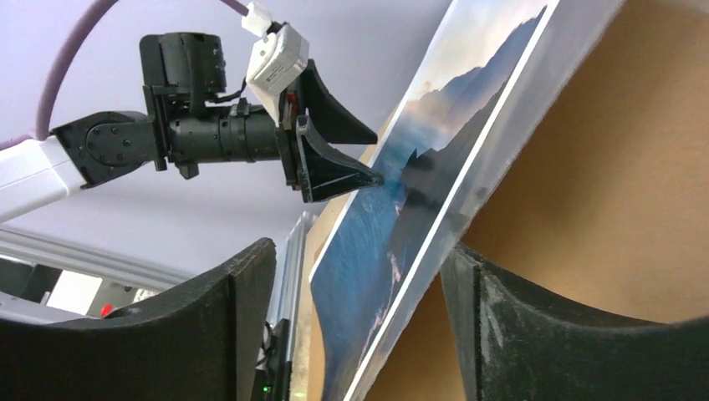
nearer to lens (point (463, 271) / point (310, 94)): point (463, 271)
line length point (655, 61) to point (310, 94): 0.285 metres
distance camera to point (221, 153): 0.342 metres
